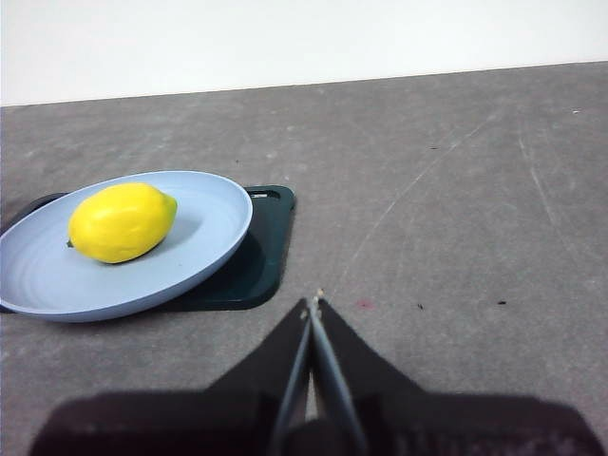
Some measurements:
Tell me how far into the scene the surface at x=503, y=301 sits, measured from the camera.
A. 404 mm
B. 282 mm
B.
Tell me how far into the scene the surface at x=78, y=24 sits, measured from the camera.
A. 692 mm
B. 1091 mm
A.
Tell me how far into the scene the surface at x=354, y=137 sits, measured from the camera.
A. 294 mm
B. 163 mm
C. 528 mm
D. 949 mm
C.
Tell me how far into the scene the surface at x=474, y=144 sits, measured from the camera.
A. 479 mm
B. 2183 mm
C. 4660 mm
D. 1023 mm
A.
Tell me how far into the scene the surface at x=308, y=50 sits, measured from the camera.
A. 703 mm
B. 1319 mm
A.
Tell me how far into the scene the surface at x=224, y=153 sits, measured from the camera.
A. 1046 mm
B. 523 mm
B.
